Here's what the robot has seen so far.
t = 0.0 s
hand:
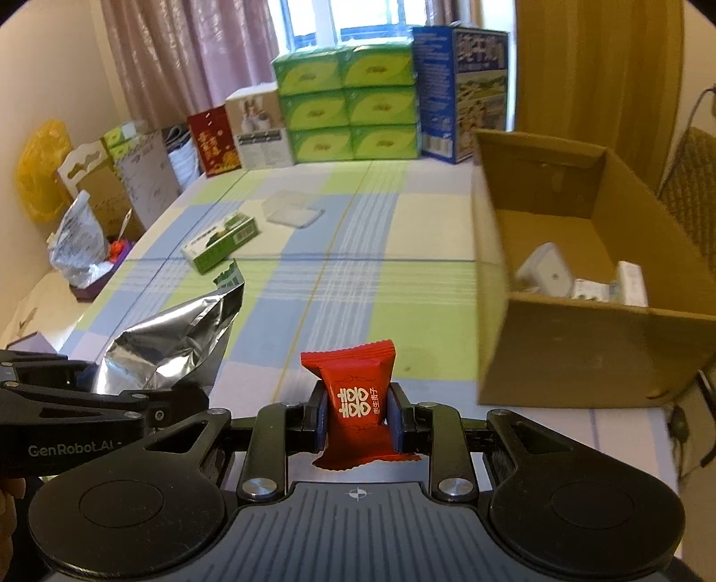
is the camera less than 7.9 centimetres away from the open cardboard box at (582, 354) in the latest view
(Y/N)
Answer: N
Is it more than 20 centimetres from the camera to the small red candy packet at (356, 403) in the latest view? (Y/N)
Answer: N
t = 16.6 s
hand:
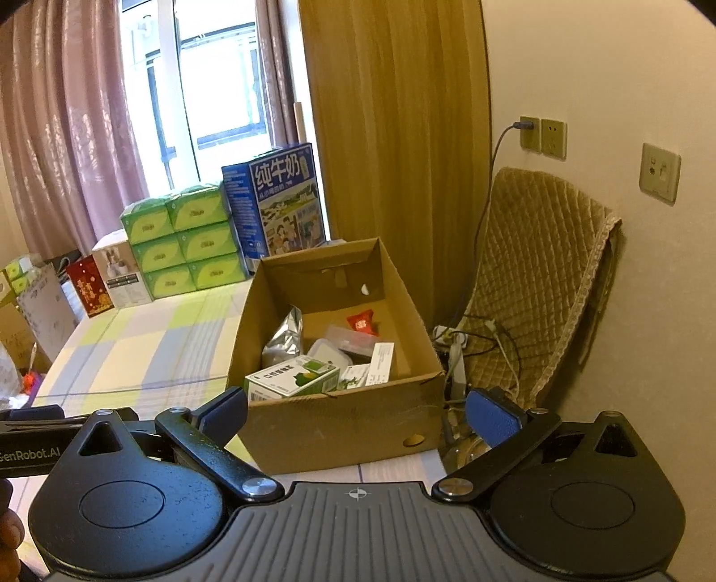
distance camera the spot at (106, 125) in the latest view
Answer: roughly 112 centimetres
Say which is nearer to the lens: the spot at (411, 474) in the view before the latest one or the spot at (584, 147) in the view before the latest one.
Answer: the spot at (411, 474) in the view before the latest one
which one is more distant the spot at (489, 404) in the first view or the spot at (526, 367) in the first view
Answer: the spot at (489, 404) in the first view
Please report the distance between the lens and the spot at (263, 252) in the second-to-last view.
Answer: roughly 47 centimetres
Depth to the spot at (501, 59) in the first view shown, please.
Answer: roughly 51 centimetres
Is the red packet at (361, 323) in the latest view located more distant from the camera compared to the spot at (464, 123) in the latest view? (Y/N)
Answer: N
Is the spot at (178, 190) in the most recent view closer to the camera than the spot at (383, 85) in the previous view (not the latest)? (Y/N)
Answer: N
